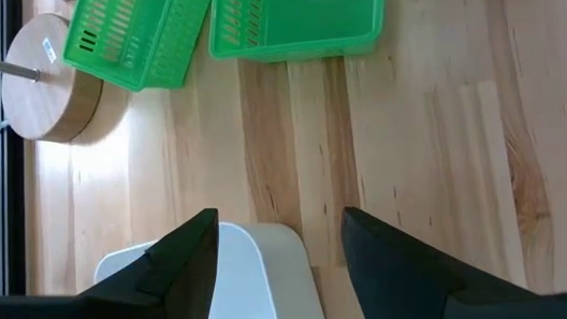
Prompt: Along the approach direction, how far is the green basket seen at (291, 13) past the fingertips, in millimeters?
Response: About 204 mm.

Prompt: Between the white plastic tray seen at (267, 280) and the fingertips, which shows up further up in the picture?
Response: The fingertips.

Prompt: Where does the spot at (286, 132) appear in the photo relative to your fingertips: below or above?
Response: Above.

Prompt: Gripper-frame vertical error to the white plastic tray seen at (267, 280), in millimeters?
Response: 70 mm down.

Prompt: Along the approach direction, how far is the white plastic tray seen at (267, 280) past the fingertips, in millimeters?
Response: About 62 mm.

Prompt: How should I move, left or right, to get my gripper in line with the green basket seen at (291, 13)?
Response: Right.

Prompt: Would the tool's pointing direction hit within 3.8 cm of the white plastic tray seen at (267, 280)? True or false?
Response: False.

